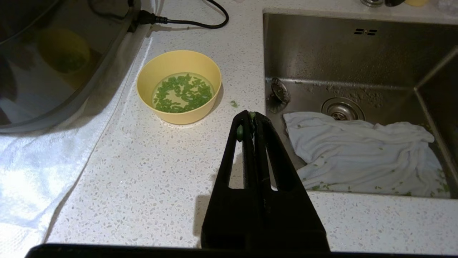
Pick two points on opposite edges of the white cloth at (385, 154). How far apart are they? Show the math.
True size ≈ 30.1 cm
Endpoints: (293, 149), (437, 158)
Size in the image = sqrt((437 - 293)^2 + (158 - 149)^2) = 144 px
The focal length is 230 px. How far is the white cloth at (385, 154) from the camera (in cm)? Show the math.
Distance = focal length * true size / size in the image = 230 * 30.1 / 144 = 48.1 cm
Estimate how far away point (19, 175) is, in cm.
31.4
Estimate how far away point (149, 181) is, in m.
0.306
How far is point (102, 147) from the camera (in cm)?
33.7
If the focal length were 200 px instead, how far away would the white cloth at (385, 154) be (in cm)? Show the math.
Distance = focal length * true size / size in the image = 200 * 30.1 / 144 = 41.8 cm
